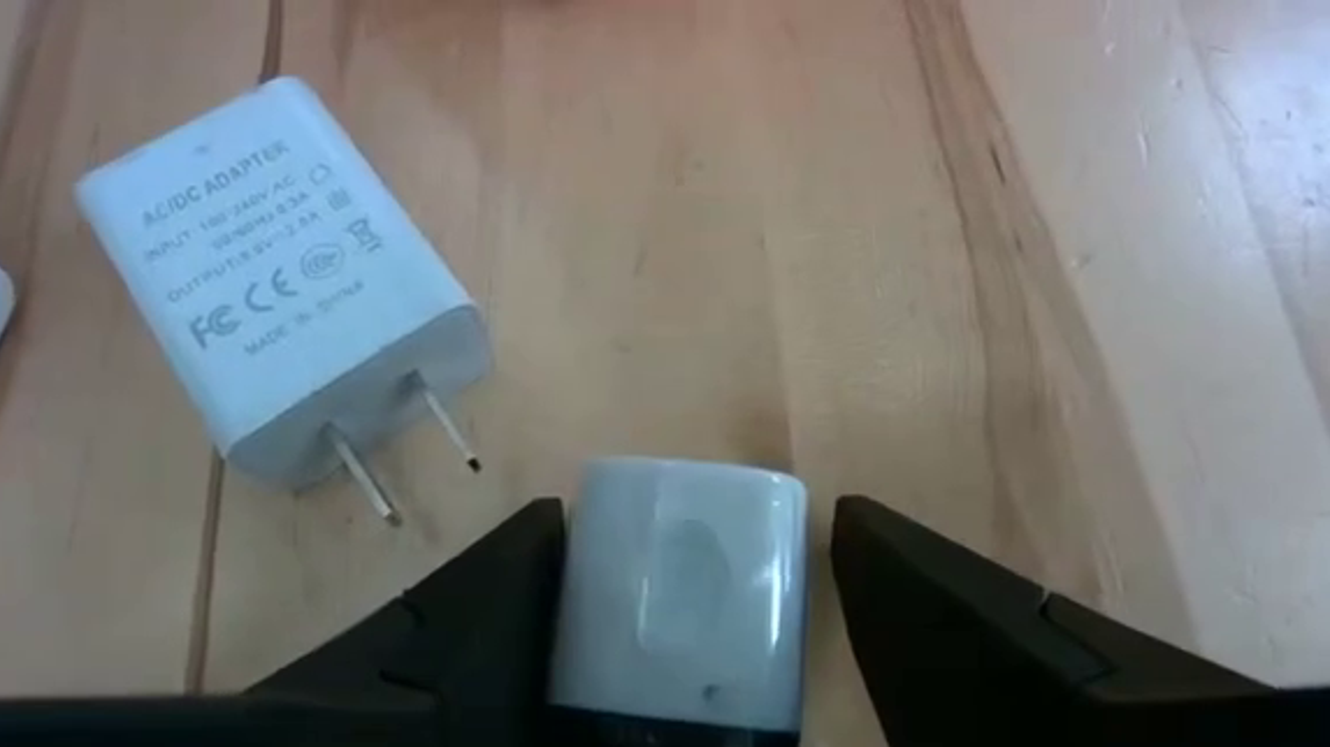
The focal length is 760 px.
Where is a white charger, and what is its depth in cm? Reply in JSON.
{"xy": [309, 312], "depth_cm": 9.5}
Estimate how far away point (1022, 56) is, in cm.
14.1
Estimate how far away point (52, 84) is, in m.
0.138
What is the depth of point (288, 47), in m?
0.134
